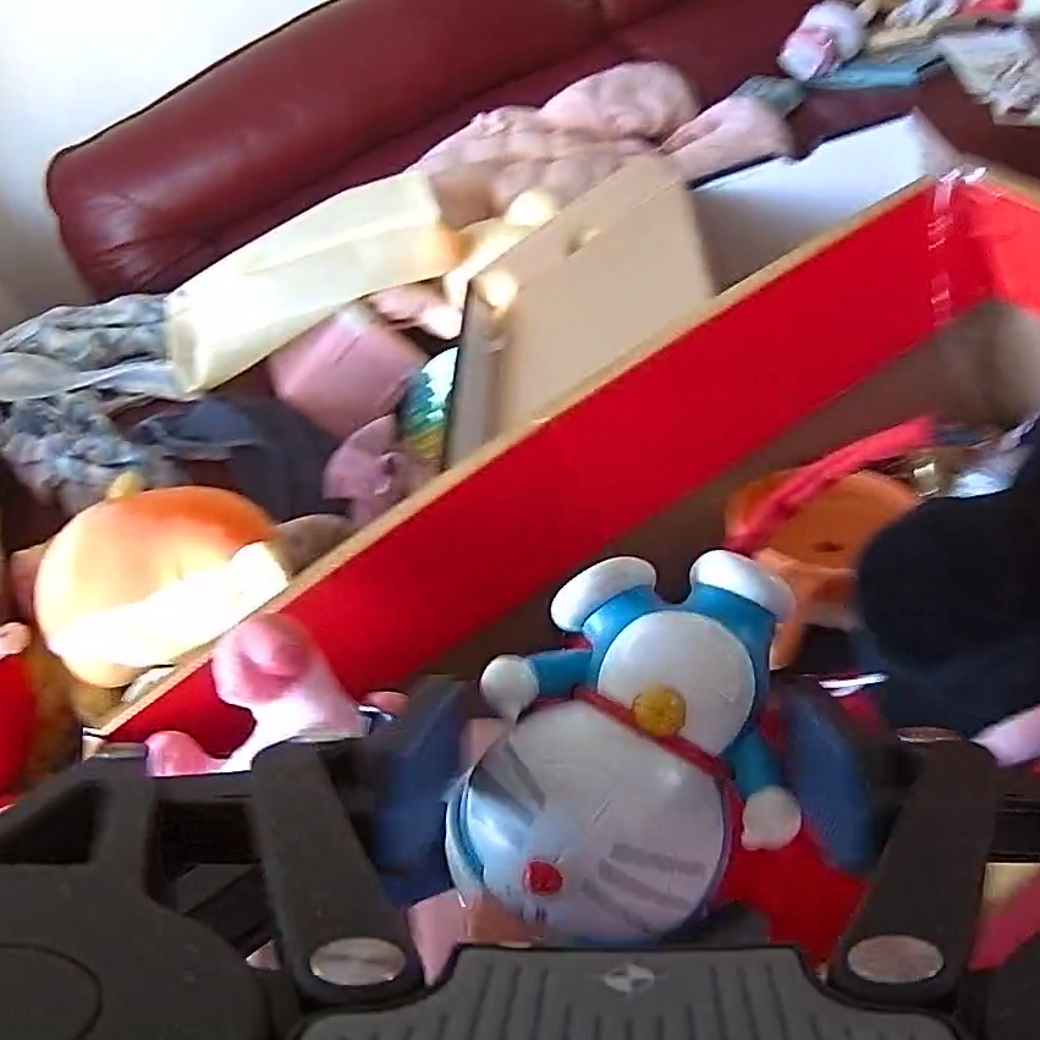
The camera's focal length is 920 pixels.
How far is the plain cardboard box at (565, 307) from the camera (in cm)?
78.0
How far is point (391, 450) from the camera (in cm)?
87.8
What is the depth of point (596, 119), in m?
1.276
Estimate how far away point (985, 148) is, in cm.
104.1
